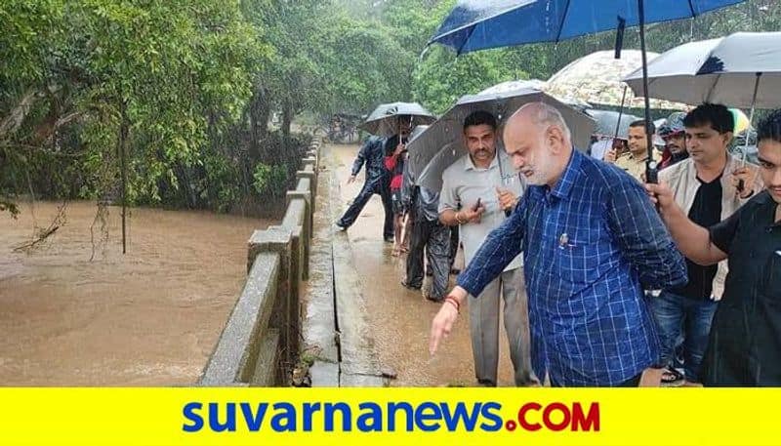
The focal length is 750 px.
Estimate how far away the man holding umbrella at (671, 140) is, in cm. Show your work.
Opposite edges: (673, 112), (672, 164)
Actual span ~ 33.9 cm
Span in the image = sqrt((673 - 672)**2 + (164 - 112)**2) = 52 px
Distance = focal length * actual span / span in the image = 750 * 33.9 / 52 = 488.9 cm
